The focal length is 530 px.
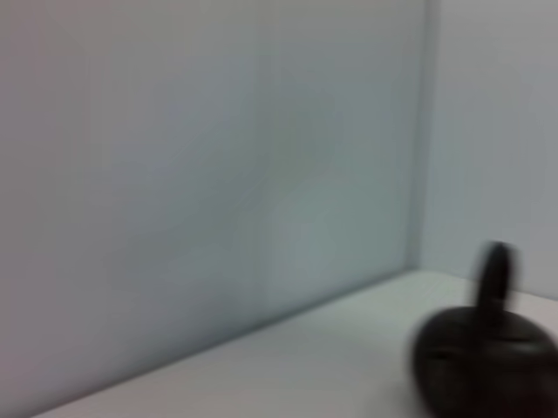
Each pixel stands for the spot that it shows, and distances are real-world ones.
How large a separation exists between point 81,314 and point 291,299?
0.301 meters

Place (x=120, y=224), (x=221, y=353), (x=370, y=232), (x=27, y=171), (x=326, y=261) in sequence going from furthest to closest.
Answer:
(x=370, y=232) → (x=326, y=261) → (x=221, y=353) → (x=120, y=224) → (x=27, y=171)

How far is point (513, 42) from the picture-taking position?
821 millimetres

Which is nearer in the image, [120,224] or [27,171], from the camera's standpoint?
[27,171]

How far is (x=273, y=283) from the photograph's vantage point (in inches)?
26.34

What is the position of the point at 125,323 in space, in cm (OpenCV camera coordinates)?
(-14.0, 10.8, 51.0)

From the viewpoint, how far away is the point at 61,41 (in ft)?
1.391

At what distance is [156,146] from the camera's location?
50.6 cm

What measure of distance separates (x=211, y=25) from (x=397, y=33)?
1.255 ft

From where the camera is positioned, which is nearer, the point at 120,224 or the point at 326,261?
the point at 120,224

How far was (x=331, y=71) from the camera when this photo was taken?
27.57 inches

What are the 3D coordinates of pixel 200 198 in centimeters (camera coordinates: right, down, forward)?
(-7.6, -1.4, 55.8)

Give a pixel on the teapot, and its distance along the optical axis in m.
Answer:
(484, 366), 0.413 m

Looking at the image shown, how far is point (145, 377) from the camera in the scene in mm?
510

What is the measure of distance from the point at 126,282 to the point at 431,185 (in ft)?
1.989

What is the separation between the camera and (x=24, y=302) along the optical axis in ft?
1.419

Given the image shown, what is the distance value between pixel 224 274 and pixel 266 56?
0.253 metres

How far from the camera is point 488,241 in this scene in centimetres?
88.0
